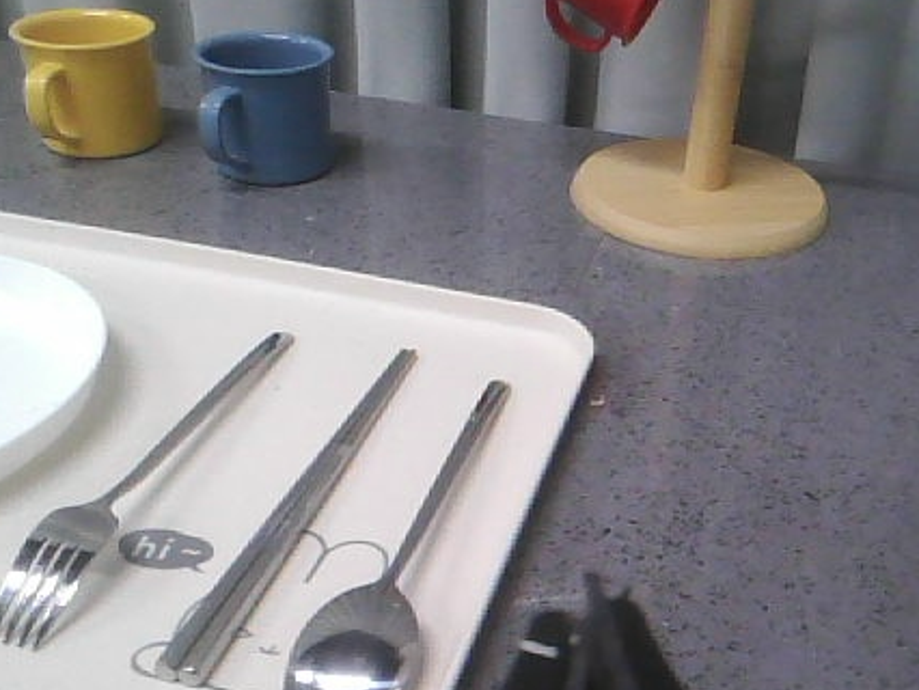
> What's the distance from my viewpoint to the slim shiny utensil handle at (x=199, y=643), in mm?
315 millimetres
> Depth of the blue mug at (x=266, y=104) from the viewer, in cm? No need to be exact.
58 centimetres
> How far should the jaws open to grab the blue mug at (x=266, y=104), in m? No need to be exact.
0.07 metres
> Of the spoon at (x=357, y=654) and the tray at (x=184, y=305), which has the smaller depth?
The spoon
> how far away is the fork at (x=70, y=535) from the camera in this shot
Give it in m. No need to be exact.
0.34 metres
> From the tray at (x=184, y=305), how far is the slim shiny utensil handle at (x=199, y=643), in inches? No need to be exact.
8 inches
